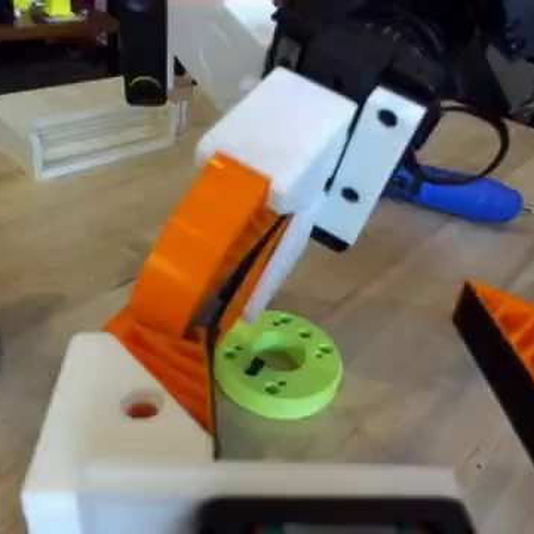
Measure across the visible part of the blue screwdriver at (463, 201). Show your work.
Physical size ≈ 3.8 cm
Opposite edges: (460, 216), (469, 181)
Size in the image = √((469 − 460)² + (216 − 181)²) = 36 px
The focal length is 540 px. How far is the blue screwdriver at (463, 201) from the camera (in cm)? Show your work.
Distance from the camera = focal length × physical size / size in the image = 540 × 3.8 / 36 = 57.0 cm
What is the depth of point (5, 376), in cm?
36.8
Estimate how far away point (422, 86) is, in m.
0.18
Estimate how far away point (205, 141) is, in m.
0.16
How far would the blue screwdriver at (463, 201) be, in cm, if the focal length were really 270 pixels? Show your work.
Distance from the camera = focal length × physical size / size in the image = 270 × 3.8 / 36 = 28.5 cm
